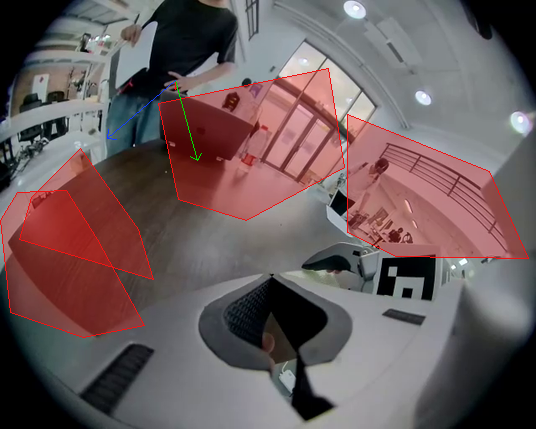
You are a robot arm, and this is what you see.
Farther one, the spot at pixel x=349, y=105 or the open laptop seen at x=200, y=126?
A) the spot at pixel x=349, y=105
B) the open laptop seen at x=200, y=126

A

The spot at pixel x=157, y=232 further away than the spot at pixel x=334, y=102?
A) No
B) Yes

A

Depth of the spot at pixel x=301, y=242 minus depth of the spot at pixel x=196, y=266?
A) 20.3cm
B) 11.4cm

A

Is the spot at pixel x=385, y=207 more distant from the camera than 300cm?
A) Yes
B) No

A

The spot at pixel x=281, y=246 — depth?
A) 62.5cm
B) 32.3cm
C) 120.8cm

B

